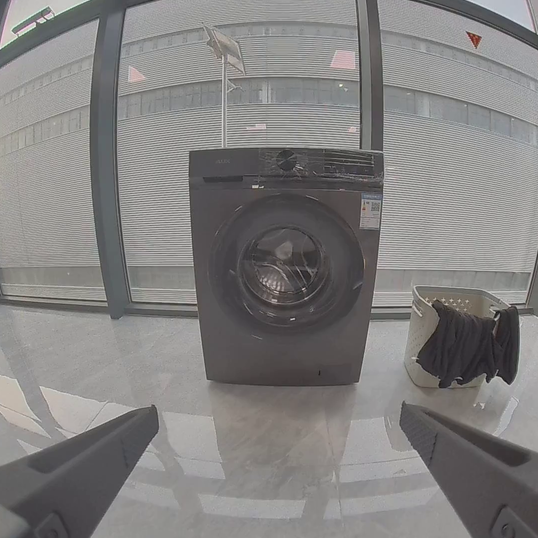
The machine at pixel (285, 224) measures 573 mm across.
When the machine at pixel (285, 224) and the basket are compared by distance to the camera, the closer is the machine.
